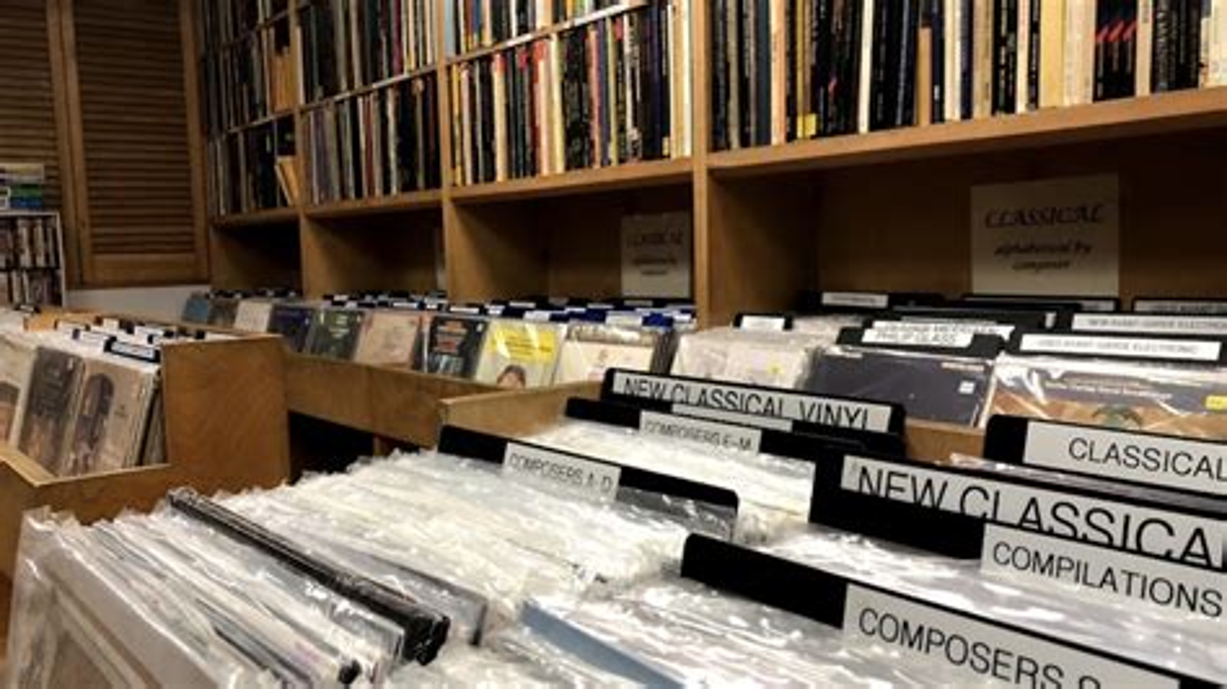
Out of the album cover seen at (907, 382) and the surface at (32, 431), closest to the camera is the album cover seen at (907, 382).
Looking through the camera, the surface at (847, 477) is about 1.5 m away.
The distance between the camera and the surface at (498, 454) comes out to 1.7 m.
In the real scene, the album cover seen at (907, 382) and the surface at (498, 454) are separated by 0.7 m, point to point.
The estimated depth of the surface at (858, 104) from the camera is 2.3 m.
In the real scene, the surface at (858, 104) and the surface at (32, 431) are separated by 1.8 m, point to point.
